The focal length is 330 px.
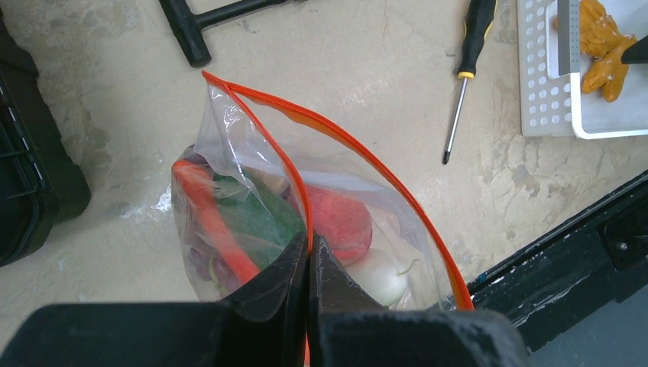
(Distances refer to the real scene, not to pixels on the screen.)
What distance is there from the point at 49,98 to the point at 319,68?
25.3cm

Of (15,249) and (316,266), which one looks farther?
(15,249)

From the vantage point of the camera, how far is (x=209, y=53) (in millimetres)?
324

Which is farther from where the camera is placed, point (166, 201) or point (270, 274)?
point (166, 201)

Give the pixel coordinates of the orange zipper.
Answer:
[359,151]

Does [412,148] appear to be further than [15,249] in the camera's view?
Yes

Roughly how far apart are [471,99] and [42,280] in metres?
0.483

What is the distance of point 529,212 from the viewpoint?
1.359ft

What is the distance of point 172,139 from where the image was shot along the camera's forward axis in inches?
12.65

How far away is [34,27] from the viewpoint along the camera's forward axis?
292 mm

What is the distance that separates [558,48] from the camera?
0.330m

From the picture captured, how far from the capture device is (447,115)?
0.381m

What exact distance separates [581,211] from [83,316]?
53.7 centimetres

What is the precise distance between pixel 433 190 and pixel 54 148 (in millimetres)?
371

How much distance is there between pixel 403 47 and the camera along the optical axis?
365mm

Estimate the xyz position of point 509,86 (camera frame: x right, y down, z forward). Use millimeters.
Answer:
(219, -120, 396)

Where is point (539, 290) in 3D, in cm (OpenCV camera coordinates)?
(27.1, 13.5, 41.8)

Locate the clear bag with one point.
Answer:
(229, 130)

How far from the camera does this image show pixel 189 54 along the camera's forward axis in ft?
0.988
